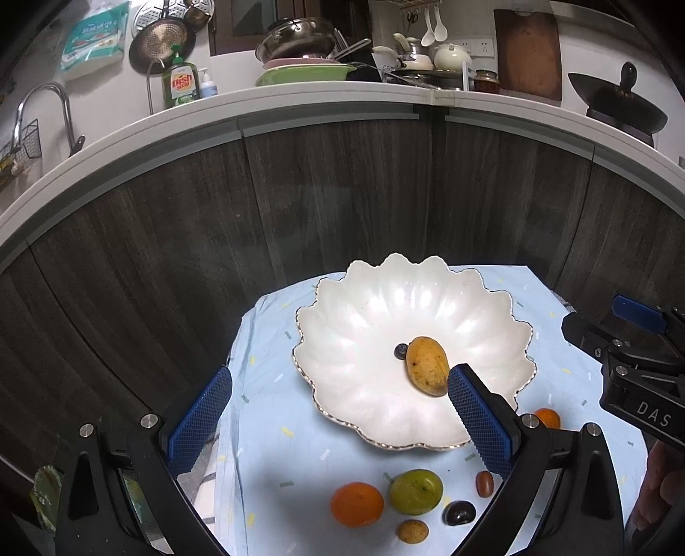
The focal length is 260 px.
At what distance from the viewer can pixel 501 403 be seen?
0.241 feet

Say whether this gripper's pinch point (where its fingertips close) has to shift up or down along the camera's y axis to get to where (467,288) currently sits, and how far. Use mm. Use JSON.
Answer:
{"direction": "up", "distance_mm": 38}

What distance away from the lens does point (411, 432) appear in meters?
0.234

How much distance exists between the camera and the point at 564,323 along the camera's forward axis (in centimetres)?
11.8

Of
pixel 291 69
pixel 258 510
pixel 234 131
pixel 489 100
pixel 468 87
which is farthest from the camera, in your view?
pixel 468 87

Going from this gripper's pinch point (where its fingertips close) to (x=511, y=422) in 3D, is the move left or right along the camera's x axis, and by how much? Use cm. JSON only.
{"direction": "right", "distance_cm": 5.5}

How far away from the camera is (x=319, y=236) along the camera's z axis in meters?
0.499

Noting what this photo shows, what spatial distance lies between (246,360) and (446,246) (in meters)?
0.564

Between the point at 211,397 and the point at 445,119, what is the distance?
2.118ft

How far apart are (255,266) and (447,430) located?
389mm

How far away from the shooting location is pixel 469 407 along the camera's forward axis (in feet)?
0.279

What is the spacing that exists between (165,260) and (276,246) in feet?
0.646

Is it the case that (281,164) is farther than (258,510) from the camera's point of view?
Yes

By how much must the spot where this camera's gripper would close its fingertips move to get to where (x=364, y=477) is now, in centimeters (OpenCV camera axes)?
(2.4, 15.0, 8.2)

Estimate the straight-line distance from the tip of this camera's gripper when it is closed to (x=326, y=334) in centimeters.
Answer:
19.8

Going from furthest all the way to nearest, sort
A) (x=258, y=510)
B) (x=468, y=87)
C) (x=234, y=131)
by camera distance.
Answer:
(x=468, y=87) > (x=234, y=131) > (x=258, y=510)

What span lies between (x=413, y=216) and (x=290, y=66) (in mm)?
528

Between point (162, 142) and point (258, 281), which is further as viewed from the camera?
point (258, 281)

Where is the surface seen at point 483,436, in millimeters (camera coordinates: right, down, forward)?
(50, 51, 71)

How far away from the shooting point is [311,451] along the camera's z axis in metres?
0.236

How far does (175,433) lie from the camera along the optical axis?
0.199 feet

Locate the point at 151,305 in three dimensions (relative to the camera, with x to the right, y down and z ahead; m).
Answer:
(-0.316, 0.024, 0.358)

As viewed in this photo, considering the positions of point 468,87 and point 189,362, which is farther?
point 468,87

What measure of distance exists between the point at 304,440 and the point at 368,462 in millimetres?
71

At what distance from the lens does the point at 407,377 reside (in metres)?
0.294

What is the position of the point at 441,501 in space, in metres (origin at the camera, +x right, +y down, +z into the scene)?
(0.098, 0.204, 0.180)

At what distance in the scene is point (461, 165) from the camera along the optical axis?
50.4 centimetres
